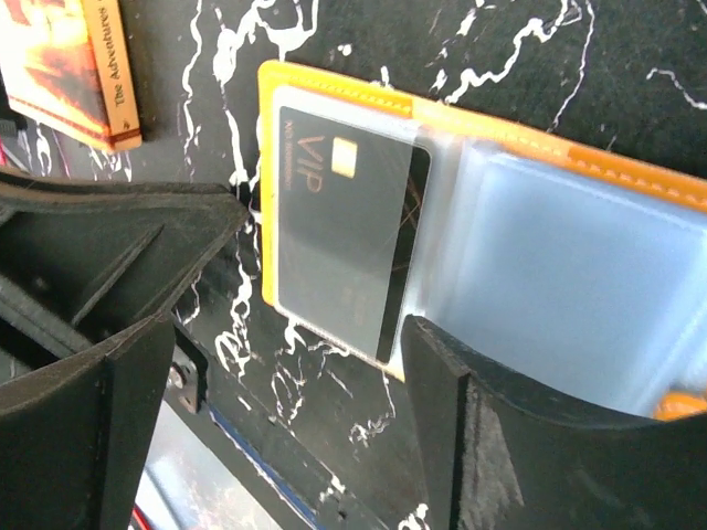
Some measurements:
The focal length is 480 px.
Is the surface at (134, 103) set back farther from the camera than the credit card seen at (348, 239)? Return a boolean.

true

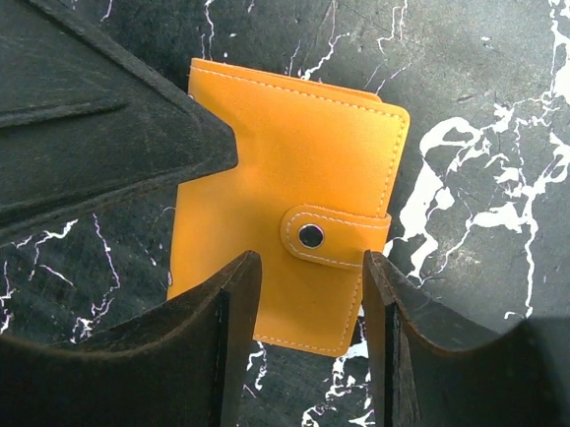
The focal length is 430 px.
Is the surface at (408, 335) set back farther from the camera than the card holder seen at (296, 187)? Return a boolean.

false

